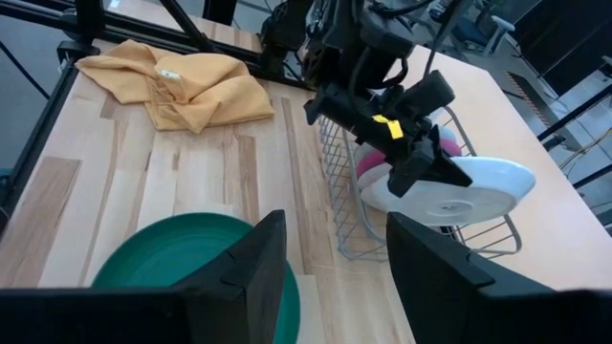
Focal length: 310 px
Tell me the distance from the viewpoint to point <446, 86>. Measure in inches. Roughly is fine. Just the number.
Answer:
14
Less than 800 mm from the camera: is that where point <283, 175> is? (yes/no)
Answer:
yes
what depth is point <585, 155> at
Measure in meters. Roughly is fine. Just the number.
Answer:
3.05
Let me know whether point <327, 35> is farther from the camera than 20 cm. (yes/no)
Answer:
yes
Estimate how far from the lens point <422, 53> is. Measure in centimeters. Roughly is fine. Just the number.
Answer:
126
